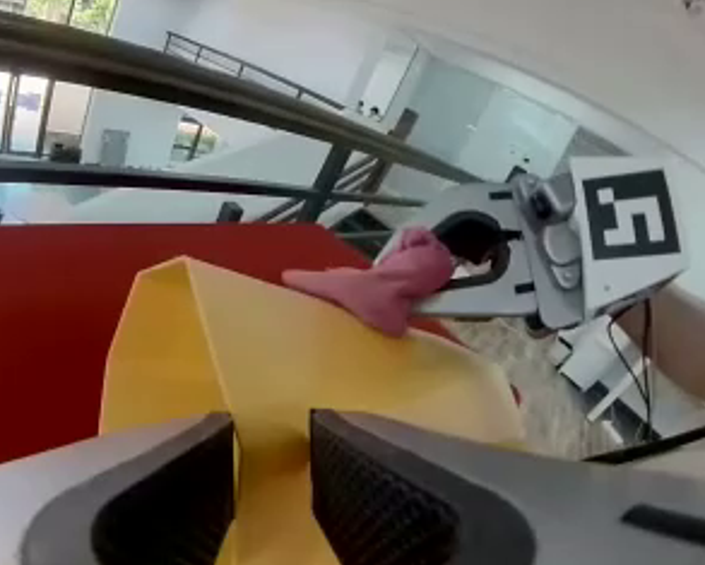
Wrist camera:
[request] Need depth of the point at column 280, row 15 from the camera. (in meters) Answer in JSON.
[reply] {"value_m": 4.537}
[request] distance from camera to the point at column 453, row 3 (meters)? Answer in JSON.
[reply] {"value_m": 3.424}
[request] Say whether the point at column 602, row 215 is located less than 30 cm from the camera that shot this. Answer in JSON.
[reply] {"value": true}
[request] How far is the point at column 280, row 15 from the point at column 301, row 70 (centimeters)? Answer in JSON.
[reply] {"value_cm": 101.2}
